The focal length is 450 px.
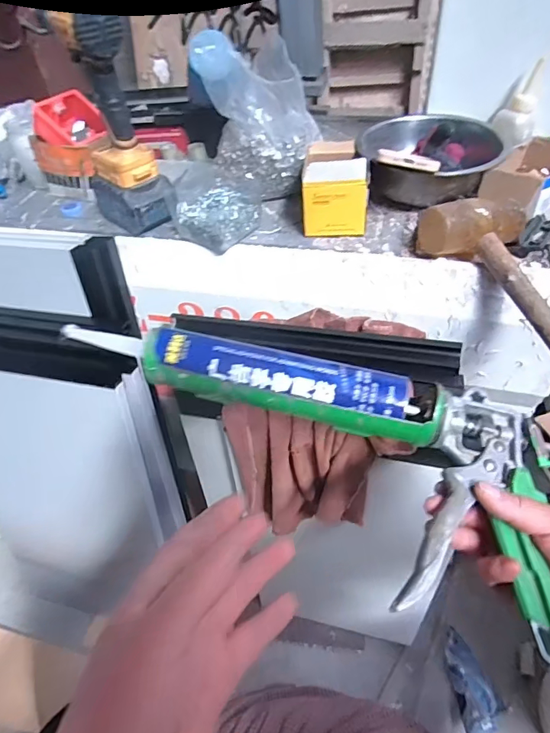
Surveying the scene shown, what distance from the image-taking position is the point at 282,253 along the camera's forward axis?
0.60 m

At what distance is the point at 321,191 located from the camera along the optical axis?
1.860ft

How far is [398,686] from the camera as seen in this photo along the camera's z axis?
3.024ft

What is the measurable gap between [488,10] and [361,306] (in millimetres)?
425

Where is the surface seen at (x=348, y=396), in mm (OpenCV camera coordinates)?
(58, 24, 359)

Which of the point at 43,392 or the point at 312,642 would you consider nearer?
the point at 43,392

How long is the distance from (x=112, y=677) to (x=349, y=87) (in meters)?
2.71

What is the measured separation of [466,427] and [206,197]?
0.47 m

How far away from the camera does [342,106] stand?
2386 mm

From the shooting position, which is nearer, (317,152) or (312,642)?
(317,152)

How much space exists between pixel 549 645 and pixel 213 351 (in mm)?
312

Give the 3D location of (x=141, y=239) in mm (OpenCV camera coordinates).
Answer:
(-190, -181, 646)

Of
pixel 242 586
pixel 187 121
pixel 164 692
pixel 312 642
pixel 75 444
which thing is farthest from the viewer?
pixel 312 642

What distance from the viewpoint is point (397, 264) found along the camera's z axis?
1.860 feet

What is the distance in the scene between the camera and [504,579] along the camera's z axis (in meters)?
0.32

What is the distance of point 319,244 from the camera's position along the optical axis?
59.9 cm

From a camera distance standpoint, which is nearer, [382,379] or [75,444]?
[382,379]

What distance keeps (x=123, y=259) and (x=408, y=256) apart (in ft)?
1.31

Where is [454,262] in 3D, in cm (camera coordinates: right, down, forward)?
(21.6, -12.5, 54.6)

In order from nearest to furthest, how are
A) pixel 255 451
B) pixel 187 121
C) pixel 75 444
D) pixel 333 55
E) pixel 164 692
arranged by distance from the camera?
pixel 164 692 < pixel 255 451 < pixel 187 121 < pixel 75 444 < pixel 333 55

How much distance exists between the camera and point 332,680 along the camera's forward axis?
958mm

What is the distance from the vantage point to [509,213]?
0.53m

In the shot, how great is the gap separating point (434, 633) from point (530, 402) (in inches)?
22.97
